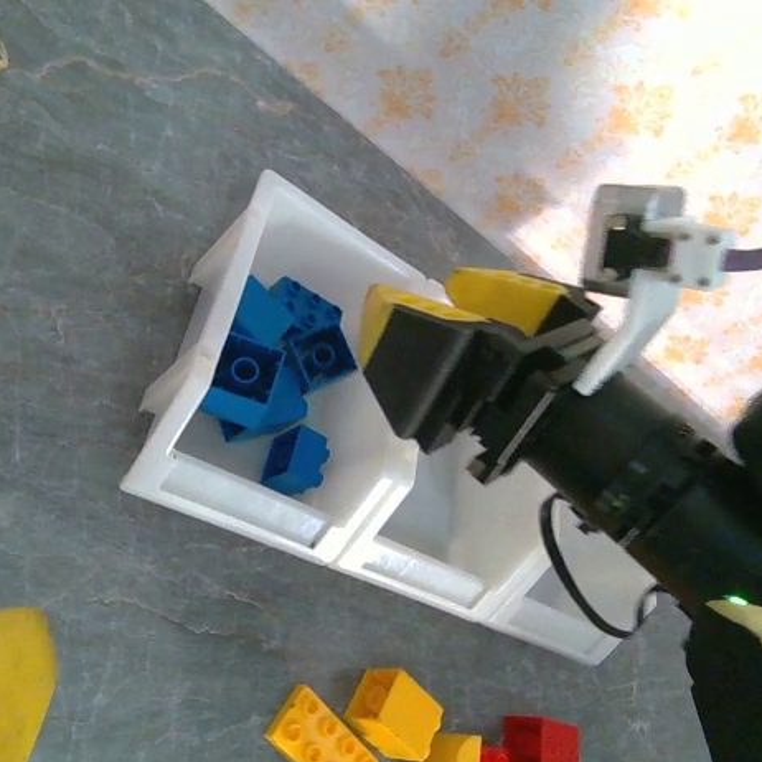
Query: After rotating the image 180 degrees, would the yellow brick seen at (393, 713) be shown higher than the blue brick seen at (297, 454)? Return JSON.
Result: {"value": "yes"}
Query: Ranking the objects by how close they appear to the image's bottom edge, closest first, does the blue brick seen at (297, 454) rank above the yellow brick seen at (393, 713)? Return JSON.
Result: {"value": "no"}
